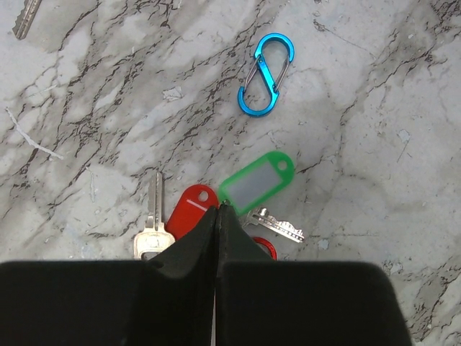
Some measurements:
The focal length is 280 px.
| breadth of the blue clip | 1.9 centimetres |
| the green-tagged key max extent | 4.3 centimetres |
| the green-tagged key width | 2.2 centimetres |
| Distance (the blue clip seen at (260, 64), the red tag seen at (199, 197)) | 8.4 centimetres |
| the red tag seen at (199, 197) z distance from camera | 15.8 centimetres |
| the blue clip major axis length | 5.2 centimetres |
